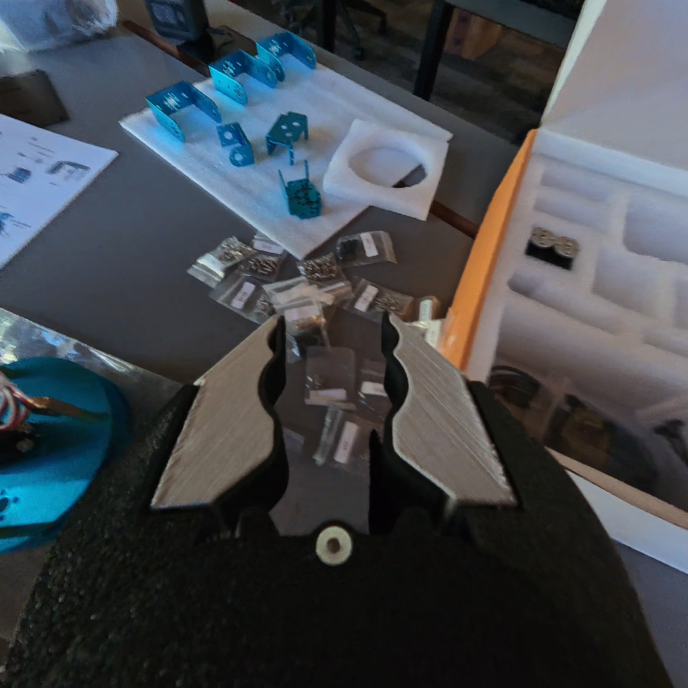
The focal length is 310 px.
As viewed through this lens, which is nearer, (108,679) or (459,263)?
(108,679)

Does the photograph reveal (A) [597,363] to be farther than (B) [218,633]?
Yes

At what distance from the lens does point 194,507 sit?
0.198 feet

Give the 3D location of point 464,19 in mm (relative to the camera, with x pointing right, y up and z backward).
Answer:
(711, 1917, -1874)

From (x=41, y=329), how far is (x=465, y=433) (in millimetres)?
345

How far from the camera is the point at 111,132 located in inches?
14.98

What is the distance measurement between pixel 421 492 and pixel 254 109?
0.497 metres

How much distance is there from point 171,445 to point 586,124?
0.399m

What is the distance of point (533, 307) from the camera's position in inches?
8.65

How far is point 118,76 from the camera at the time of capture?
1.416 feet

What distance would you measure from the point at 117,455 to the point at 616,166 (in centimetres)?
46.3

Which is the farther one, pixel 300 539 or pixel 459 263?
pixel 459 263

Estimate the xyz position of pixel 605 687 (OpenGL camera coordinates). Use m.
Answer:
(0.032, -0.042, -0.038)

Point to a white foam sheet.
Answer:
(248, 193)

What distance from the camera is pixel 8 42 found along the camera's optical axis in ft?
1.397

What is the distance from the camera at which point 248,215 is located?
33.0cm

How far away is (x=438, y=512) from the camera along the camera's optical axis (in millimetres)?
65

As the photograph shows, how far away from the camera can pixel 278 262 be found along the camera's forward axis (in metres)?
0.308
